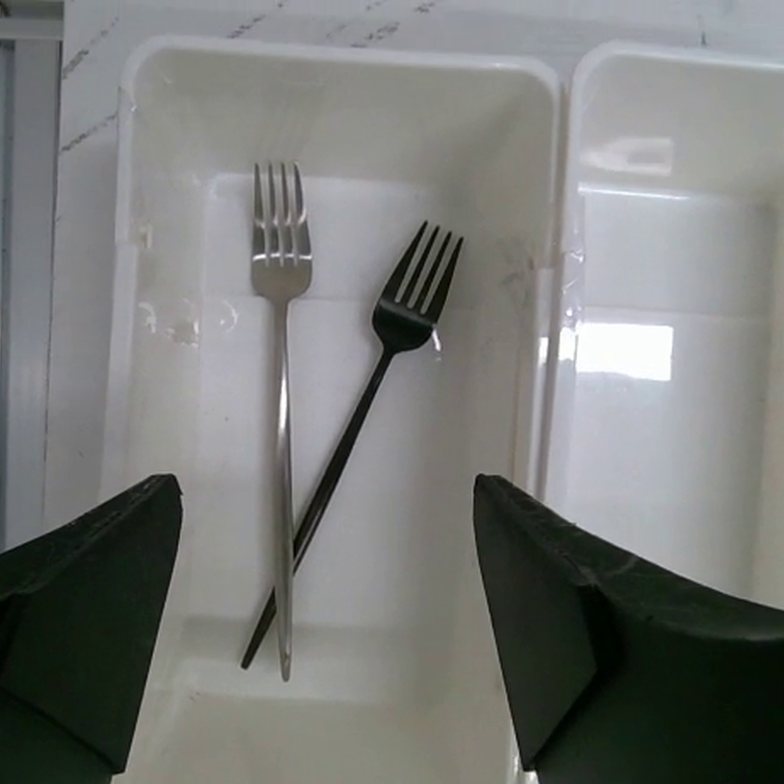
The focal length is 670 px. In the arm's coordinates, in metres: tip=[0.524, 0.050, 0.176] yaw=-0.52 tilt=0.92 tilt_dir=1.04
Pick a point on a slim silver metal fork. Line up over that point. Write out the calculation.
Slim silver metal fork: pixel (282, 425)
Where the gripper would land: (330, 462)
Offset right in the image: about -0.021 m
Offset up in the image: about 0.017 m
Image right, in the arm's axes = (cos(yaw), sin(yaw)) = (cos(-0.52), sin(-0.52)) = (0.868, -0.497)
Image up, in the arm's axes = (-sin(yaw), cos(yaw)) = (0.497, 0.868)
Move = offset right * image right + offset up * image up = -0.021 * (0.868, -0.497) + 0.017 * (0.497, 0.868) = (-0.010, 0.025) m
Target = tip + move = (0.524, 0.050) + (-0.010, 0.025) = (0.514, 0.075) m
Distance to move = sqrt((-0.010)^2 + 0.025^2) = 0.027 m
Already lined up (within 0.02 m)? 0.027 >= 0.02, so no
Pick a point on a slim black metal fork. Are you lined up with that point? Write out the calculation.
Slim black metal fork: pixel (377, 374)
Where the gripper would land: (330, 462)
Offset right in the image: about 0.021 m
Offset up in the image: about 0.038 m
Image right, in the arm's axes = (cos(yaw), sin(yaw)) = (cos(-0.52), sin(-0.52)) = (0.868, -0.497)
Image up, in the arm's axes = (-sin(yaw), cos(yaw)) = (0.497, 0.868)
Move = offset right * image right + offset up * image up = 0.021 * (0.868, -0.497) + 0.038 * (0.497, 0.868) = (0.037, 0.023) m
Target = tip + move = (0.524, 0.050) + (0.037, 0.023) = (0.561, 0.073) m
Distance to move = sqrt(0.037^2 + 0.023^2) = 0.044 m
Lined up (within 0.02 m)? 0.044 >= 0.02, so no
